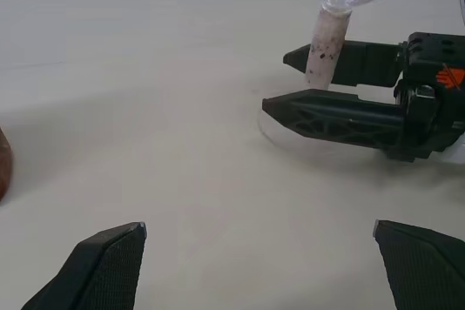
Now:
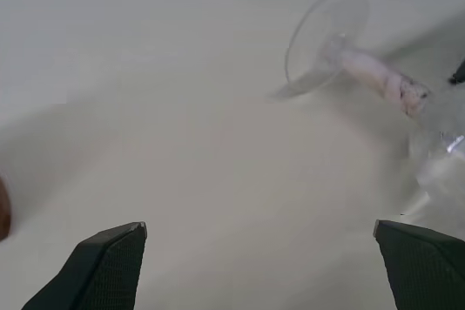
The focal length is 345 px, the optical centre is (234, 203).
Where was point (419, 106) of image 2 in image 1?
moved
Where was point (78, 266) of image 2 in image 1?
on the gripper
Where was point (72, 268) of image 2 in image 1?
on the gripper
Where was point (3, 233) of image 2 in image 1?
out of view
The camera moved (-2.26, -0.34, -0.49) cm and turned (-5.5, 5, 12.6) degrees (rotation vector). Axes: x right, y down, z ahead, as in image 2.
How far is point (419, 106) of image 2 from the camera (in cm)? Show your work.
Same point in image 1: it moved, so can't triangulate
Estimated depth: about 16.3 cm
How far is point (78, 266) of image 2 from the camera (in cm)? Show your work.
Same point in image 1: it moves with the camera, so can't triangulate
Estimated depth: about 6.9 cm
